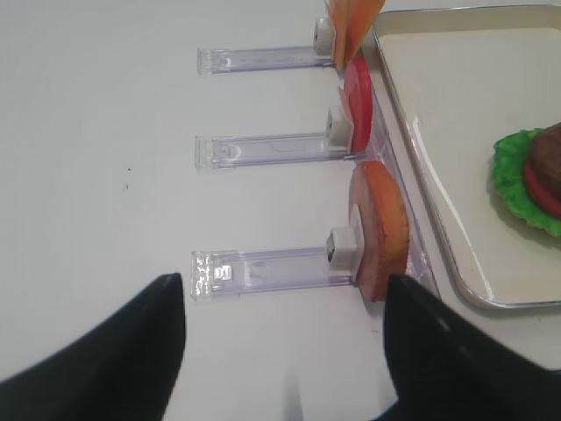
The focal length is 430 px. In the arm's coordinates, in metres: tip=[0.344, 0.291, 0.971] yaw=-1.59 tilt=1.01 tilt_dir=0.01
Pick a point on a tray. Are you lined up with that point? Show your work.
Tray: pixel (472, 74)
Where the gripper would land if lowered straight down: (294, 415)
Gap right in the picture: about 0.204 m
Gap up in the picture: about 0.336 m
Picture right, in the arm's axes = (cos(yaw), sin(yaw)) = (cos(-1.59), sin(-1.59)) = (-0.019, -1.000)
Picture up, in the arm's axes = (-sin(yaw), cos(yaw)) = (1.000, -0.019)
Move = gap right * picture right + gap up * picture up = 0.204 * (-0.019, -1.000) + 0.336 * (1.000, -0.019) = (0.332, -0.210) m
Goal = tip + move = (0.344, 0.291) + (0.332, -0.210) = (0.676, 0.081) m
Distance to move = sqrt(0.332^2 + (-0.210)^2) = 0.393 m
Lined up (within 0.02 m)? 0.393 >= 0.02, so no
